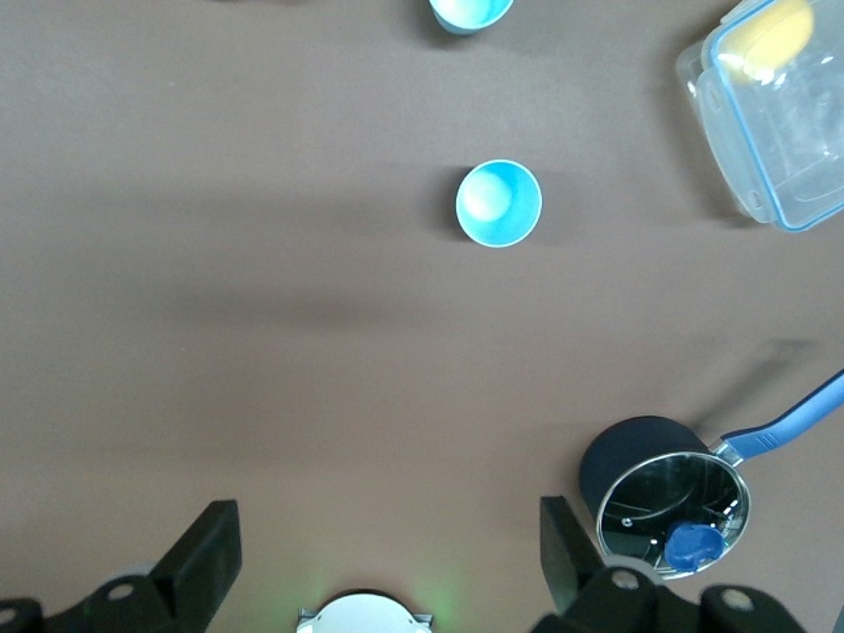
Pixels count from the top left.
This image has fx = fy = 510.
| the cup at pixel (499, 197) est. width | 8.4 cm. |
